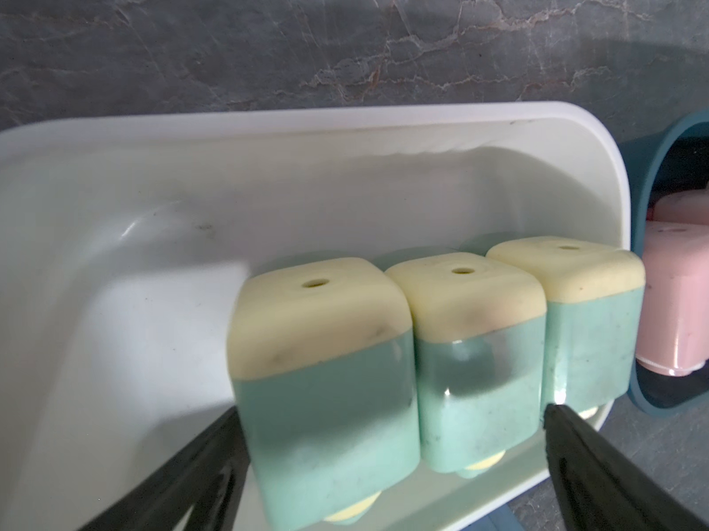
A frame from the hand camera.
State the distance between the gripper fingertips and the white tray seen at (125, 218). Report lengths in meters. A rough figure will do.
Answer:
I estimate 0.13 m.
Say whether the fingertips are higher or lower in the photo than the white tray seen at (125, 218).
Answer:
In the photo, the fingertips appear lower than the white tray seen at (125, 218).
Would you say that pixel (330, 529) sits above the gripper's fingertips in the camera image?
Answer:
No.
